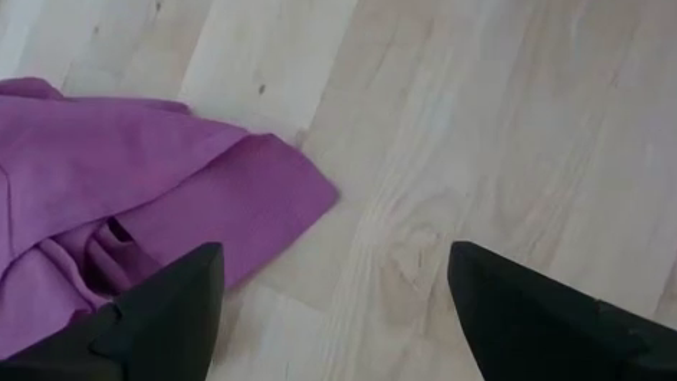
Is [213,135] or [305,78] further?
[305,78]

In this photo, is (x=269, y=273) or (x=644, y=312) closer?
(x=644, y=312)

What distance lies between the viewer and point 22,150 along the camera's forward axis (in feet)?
0.88

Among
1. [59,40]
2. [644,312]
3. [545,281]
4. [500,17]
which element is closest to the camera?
[545,281]

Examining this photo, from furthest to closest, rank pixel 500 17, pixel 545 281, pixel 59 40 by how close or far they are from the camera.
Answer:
pixel 59 40 > pixel 500 17 > pixel 545 281

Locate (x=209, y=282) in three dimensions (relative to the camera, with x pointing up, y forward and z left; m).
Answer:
(-0.018, 0.091, 0.026)

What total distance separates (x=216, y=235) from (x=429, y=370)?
0.437ft

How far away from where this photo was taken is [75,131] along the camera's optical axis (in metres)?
0.26

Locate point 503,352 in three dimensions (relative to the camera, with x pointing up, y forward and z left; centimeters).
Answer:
(-2.9, 8.6, -2.9)

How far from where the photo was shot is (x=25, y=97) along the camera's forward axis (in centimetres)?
26.3

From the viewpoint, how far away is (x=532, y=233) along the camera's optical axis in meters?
0.24

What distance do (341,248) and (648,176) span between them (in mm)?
151

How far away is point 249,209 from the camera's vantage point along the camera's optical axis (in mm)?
259

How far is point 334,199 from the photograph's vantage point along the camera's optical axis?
10.22 inches

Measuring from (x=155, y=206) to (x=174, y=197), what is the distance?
13 mm

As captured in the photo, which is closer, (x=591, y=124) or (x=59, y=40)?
(x=591, y=124)

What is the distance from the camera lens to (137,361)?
0.200 feet

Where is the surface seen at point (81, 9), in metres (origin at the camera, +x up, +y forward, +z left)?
(0.131, 0.318, 0.186)

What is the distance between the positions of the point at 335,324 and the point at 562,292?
184mm

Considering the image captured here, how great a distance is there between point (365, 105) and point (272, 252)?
0.10 metres

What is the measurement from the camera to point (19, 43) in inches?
12.87

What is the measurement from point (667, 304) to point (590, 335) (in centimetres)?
19.5

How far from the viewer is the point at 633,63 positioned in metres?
0.24
